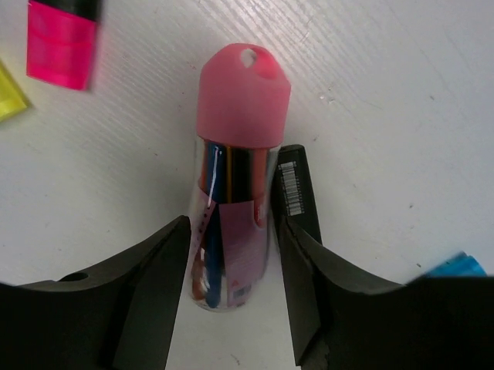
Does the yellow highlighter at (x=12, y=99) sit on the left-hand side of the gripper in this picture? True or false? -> True
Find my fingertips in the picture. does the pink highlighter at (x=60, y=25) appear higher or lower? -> Higher
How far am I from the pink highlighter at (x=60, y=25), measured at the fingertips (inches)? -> Approximately 4.6 in
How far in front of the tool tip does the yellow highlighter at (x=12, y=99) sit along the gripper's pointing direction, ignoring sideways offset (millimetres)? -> Approximately 44 mm
